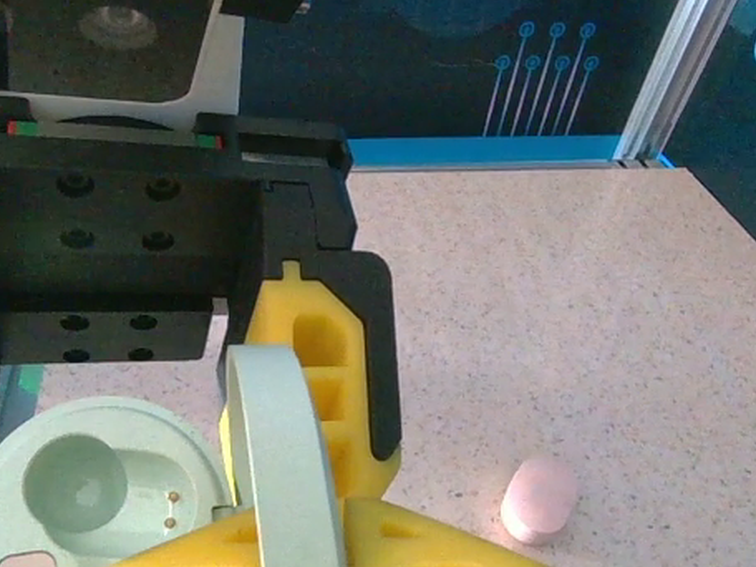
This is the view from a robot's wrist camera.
Q1. Is the pink case @ (537, 498) farther than 200 mm from the gripper's fingertips by straight-line distance?
(A) No
(B) Yes
A1. B

Q2. Measured from the camera, is the lid @ (276, 468) farther or closer than the pink case @ (537, 498)?
(A) farther
(B) closer
A2. B

Q3. I need the gripper to get closer to the lid @ (276, 468). In the image, should it go down or up?
(A) down
(B) up
A3. B

Q4. From the camera's view, compared with the pink case @ (537, 498), is the lid @ (276, 468) right or left?
(A) left
(B) right
A4. A

